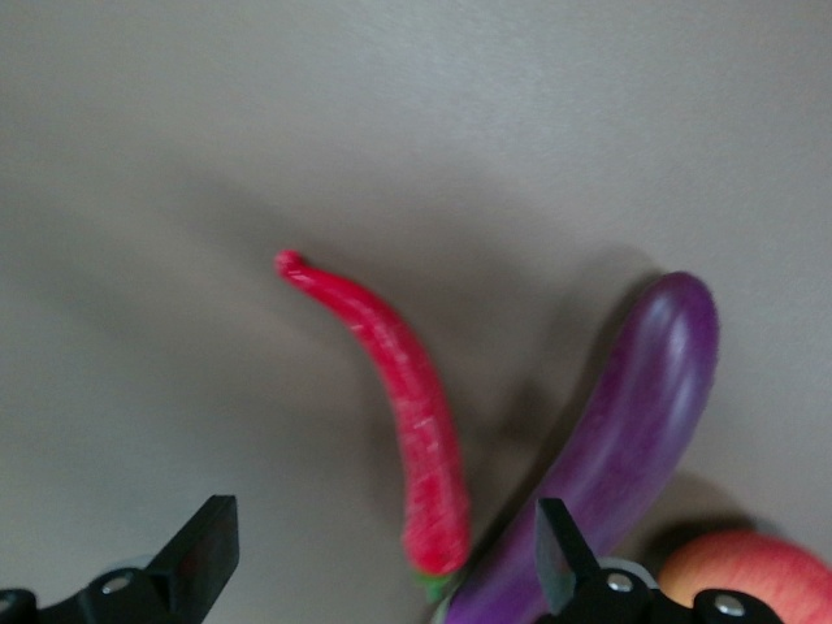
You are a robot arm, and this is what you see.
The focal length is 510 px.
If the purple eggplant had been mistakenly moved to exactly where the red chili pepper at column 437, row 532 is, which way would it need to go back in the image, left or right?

Right

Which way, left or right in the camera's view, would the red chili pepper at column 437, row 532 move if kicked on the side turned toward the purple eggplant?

Left

